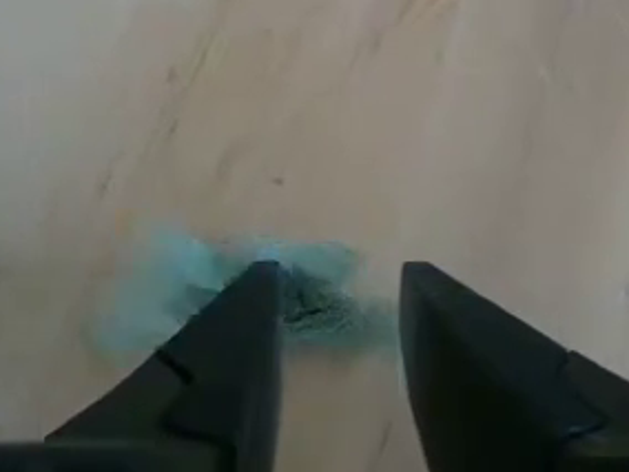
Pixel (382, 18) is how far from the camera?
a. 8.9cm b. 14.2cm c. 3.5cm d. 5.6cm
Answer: b.
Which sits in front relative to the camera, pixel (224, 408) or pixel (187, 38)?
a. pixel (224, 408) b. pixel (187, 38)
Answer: a.
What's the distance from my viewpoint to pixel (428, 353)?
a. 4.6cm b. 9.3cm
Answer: b.
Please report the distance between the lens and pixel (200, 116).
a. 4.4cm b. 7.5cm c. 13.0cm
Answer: c.
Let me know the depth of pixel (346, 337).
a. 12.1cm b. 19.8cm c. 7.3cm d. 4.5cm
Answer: a.
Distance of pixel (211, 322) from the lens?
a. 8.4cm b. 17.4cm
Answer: a.
